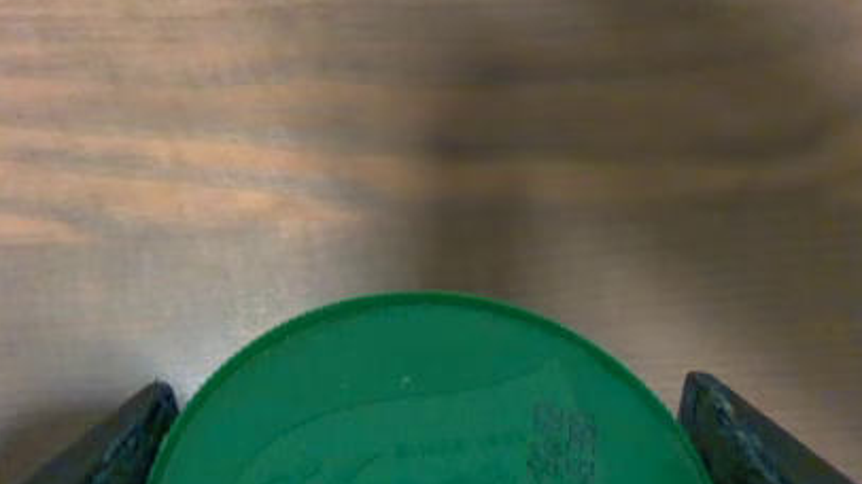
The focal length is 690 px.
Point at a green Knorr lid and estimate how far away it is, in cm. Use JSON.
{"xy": [421, 440], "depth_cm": 6.6}
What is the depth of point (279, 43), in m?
0.238
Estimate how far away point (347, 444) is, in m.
0.066
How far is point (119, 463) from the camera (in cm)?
7.0
